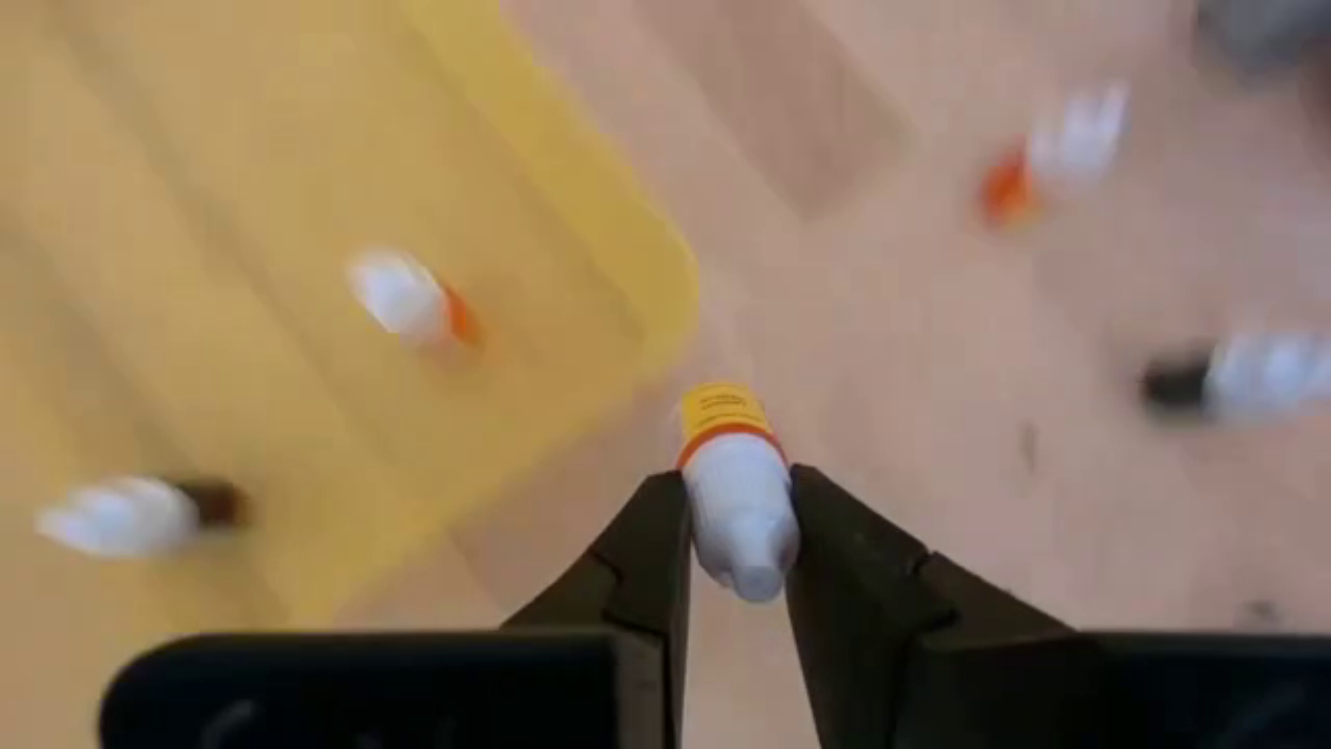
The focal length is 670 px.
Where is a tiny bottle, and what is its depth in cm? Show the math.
Location: (733, 458)
Edges: (690, 502), (788, 481)
Size in the image = sqrt((788 - 690)**2 + (502 - 481)**2) = 100 px
True size ~ 1.4 cm
Depth = focal length * true size / size in the image = 670 * 1.4 / 100 = 9.4 cm
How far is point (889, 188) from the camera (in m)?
0.211
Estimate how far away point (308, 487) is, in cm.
18.9
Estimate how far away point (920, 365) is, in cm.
20.2
